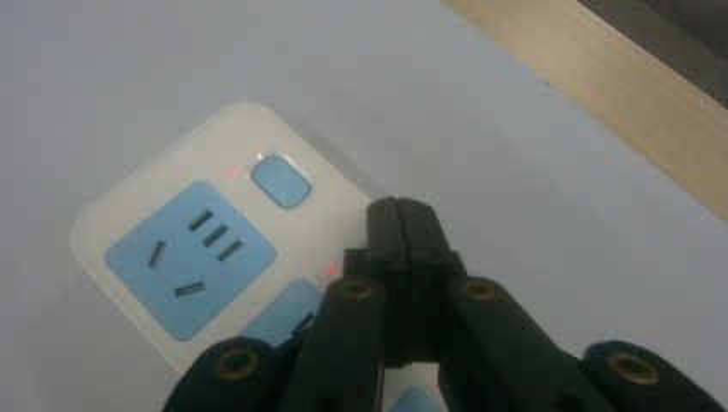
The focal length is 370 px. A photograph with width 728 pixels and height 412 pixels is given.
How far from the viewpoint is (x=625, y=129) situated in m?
0.209

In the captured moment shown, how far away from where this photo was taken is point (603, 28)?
0.237 metres

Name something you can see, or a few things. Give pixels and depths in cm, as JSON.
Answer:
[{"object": "small blue rounded push-button", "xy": [284, 182], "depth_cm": 11.5}]

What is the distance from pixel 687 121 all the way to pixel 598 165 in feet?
0.332

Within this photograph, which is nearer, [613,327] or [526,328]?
[526,328]

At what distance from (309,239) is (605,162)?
0.477ft

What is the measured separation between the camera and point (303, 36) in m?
0.173

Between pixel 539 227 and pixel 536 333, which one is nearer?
pixel 536 333

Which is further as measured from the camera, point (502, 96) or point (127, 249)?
point (502, 96)

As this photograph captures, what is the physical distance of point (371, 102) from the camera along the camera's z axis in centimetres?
16.6

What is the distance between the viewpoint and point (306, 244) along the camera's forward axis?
110 millimetres

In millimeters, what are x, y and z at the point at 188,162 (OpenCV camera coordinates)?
(-54, -13, 114)

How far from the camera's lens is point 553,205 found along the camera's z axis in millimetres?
161

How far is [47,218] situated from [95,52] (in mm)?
73

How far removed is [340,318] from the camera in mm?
63

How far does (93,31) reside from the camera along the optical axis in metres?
0.158

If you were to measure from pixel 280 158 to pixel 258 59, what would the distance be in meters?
0.072

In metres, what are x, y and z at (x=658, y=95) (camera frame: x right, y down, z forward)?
(0.178, -0.066, 0.223)
